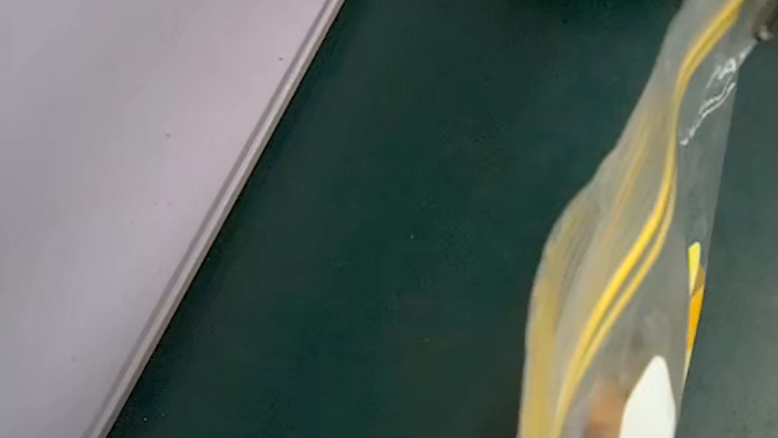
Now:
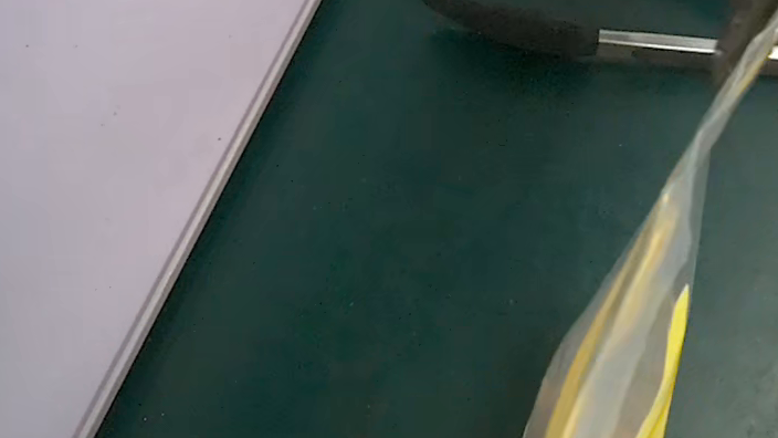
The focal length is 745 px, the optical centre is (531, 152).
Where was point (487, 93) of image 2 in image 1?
[560, 25]
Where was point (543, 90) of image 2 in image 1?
[618, 25]
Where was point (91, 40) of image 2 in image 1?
out of view
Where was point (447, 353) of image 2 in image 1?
[508, 292]
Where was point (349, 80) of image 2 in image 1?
[416, 4]
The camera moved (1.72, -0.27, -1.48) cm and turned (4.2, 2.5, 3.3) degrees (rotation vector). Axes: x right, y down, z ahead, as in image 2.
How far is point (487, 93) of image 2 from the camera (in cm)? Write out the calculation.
Match in image 1: (560, 25)
Lens distortion: small, but non-square pixels can throw off triangulation
Depth by eye ~ 36.7 cm
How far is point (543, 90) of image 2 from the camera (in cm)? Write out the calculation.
Match in image 1: (618, 25)
Lens distortion: small, but non-square pixels can throw off triangulation
Depth by eye ~ 36.8 cm
